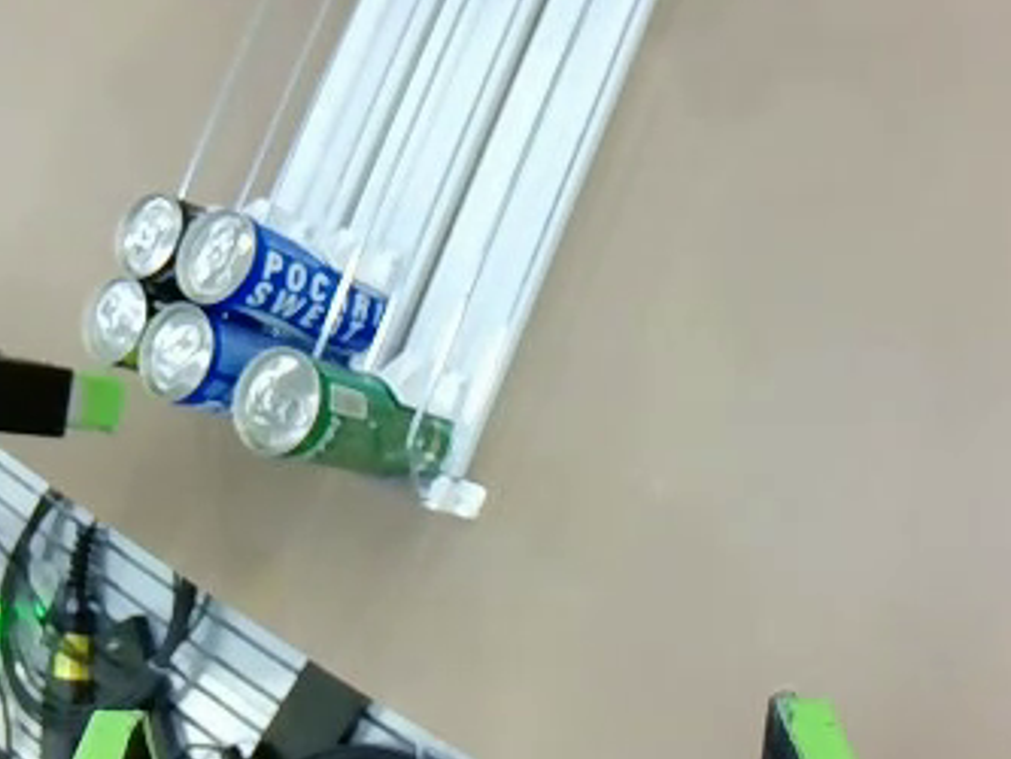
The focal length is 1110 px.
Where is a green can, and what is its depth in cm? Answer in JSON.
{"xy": [311, 411], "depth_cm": 51.1}
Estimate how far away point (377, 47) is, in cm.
70.8
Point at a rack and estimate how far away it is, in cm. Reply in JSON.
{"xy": [438, 147], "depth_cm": 67.0}
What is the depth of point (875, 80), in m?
0.556
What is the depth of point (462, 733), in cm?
59.8
